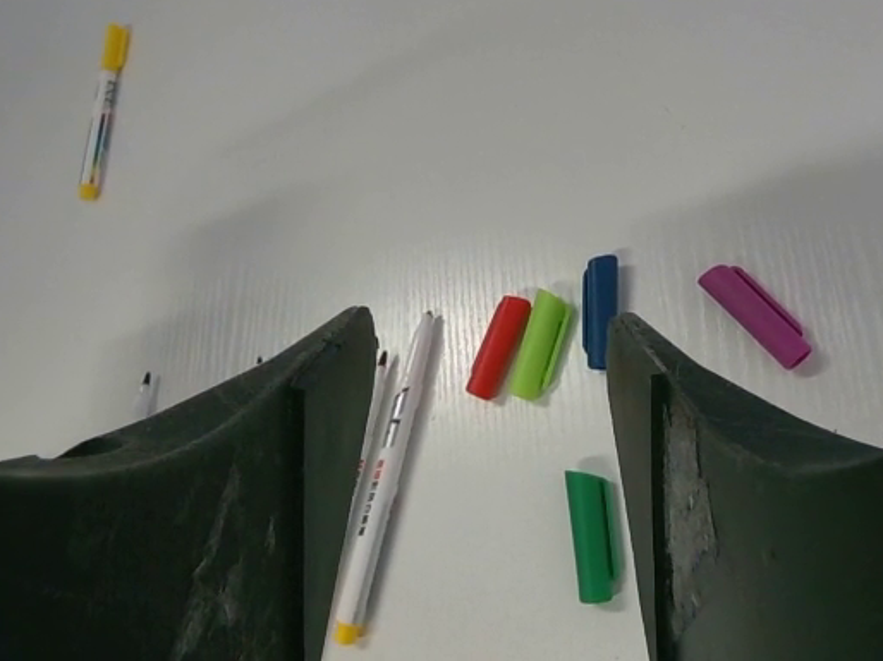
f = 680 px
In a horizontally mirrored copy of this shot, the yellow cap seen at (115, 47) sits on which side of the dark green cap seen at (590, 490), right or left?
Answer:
right
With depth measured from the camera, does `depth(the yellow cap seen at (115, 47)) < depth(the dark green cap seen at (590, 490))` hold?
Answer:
no
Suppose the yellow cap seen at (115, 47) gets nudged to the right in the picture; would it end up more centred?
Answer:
yes
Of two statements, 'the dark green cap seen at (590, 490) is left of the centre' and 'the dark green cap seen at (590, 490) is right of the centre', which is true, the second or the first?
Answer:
the second
